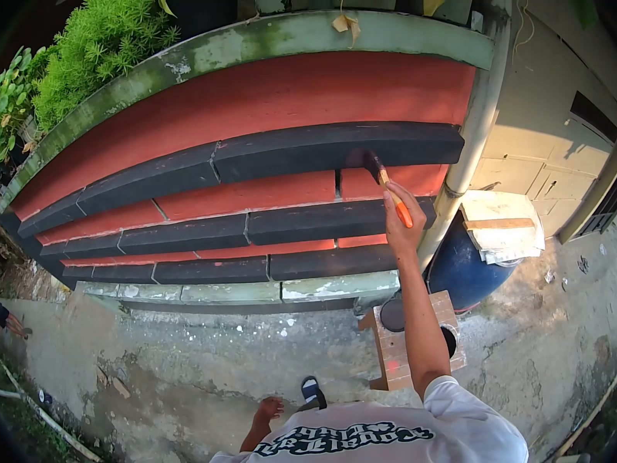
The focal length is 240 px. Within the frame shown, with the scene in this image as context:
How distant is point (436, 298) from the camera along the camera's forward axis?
1.110 m

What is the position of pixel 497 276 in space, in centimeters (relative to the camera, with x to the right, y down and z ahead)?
(97.2, 23.3, 91.8)

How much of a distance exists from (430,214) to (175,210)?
85.1 centimetres

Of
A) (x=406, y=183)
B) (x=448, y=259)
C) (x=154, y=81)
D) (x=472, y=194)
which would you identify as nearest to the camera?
(x=154, y=81)

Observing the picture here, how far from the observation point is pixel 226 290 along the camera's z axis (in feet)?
3.882

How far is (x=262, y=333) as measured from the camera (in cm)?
150.4

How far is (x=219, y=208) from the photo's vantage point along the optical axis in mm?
723

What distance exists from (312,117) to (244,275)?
0.661 meters

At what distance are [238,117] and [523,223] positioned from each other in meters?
1.352

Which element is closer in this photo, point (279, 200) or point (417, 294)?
point (417, 294)

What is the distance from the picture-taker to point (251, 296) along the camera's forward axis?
1167 mm

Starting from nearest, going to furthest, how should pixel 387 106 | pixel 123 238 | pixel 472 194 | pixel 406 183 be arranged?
pixel 387 106, pixel 406 183, pixel 123 238, pixel 472 194

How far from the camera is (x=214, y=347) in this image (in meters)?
1.447

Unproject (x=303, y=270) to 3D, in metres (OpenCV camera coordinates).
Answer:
(-0.022, 0.157, 0.955)

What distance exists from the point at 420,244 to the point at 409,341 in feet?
2.574

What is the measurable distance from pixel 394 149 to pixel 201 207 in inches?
23.38

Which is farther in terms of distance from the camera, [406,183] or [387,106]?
[406,183]

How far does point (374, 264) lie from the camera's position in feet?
3.146

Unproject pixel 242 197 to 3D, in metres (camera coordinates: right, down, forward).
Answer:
(-0.202, -0.103, 0.704)

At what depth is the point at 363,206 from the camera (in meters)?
0.724

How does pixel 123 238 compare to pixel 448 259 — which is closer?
pixel 123 238

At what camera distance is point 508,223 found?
875mm

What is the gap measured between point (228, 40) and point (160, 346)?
1.953 metres
